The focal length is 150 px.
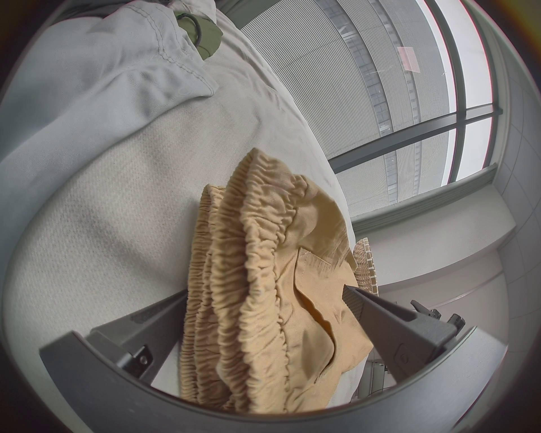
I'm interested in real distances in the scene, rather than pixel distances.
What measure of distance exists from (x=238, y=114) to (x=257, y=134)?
3.5 centimetres

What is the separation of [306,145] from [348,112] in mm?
976

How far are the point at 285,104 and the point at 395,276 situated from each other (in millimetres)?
2077

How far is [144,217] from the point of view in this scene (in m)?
0.06

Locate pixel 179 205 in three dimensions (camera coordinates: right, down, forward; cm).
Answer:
(-5.0, -0.7, 7.2)

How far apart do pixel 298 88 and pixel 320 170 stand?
2.871ft

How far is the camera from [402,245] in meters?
1.44

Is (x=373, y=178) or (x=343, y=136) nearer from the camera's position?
(x=343, y=136)

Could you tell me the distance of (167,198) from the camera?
67 mm

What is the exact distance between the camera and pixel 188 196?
78 millimetres

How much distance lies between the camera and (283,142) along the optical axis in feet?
0.80

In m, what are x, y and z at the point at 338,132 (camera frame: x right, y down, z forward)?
(0.594, -0.742, 1.093)

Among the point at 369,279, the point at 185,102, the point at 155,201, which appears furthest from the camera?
the point at 369,279

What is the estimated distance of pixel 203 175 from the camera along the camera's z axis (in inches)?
3.56

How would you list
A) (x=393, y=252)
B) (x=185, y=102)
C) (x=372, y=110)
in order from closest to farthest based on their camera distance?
(x=185, y=102) → (x=372, y=110) → (x=393, y=252)

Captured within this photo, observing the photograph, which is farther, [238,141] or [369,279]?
[369,279]

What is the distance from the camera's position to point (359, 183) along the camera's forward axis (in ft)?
4.52

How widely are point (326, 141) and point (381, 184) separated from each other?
0.80 meters

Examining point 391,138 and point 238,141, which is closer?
point 238,141

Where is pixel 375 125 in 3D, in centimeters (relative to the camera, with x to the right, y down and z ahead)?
(92.4, -81.3, 98.0)

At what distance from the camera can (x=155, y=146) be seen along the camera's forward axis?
0.07 metres

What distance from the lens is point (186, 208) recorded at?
0.245 ft

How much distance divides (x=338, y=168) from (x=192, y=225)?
4.762 feet
